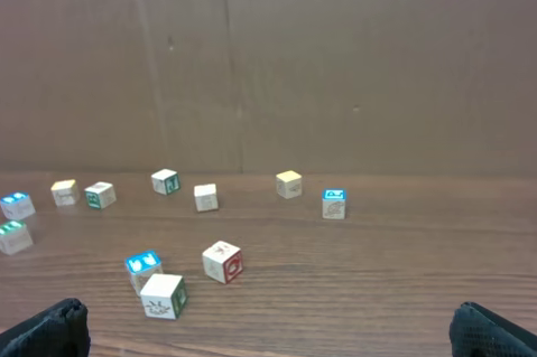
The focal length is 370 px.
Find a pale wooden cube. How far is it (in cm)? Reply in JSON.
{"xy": [222, 262], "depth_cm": 37.5}
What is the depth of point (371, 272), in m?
0.391
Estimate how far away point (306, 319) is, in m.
0.337
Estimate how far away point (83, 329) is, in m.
0.091
